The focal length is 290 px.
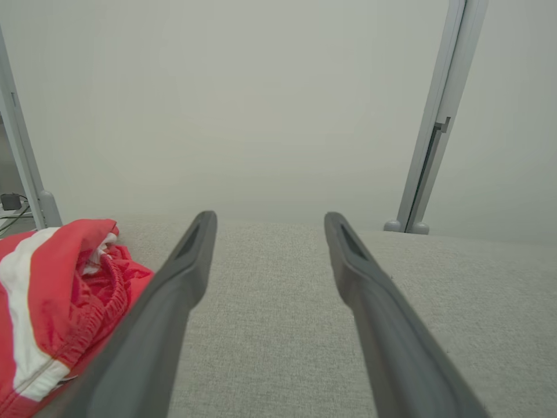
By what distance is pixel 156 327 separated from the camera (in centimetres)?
6.4

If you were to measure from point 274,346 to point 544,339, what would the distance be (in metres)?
0.25

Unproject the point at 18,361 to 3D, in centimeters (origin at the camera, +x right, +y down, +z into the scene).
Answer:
(-15.0, 8.9, 15.8)

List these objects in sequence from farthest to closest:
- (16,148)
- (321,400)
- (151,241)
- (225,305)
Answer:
(16,148) > (151,241) > (225,305) > (321,400)

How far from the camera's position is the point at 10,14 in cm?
58.3

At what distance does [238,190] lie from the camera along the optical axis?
2.372 ft

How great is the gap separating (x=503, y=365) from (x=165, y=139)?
0.71 meters

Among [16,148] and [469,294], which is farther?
[16,148]

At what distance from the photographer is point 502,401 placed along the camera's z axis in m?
0.20

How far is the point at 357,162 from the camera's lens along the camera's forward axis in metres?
0.66

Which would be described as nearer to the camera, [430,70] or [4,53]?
[430,70]

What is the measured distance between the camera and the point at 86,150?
716 millimetres

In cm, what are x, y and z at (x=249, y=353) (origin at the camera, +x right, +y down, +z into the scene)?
(-2.3, 11.9, 23.4)

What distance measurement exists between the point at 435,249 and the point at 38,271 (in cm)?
42.8

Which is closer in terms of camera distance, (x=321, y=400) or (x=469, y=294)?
(x=321, y=400)

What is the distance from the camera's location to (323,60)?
0.57 metres

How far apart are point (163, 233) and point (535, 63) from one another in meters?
0.76

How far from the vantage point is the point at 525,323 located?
0.27 meters

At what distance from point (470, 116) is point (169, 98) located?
66.4 cm

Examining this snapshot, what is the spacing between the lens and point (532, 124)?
0.58 metres

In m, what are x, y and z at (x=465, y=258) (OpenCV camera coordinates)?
(0.248, 0.066, 0.371)

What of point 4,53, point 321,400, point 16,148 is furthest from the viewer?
point 16,148

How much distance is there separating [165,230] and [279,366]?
0.900ft
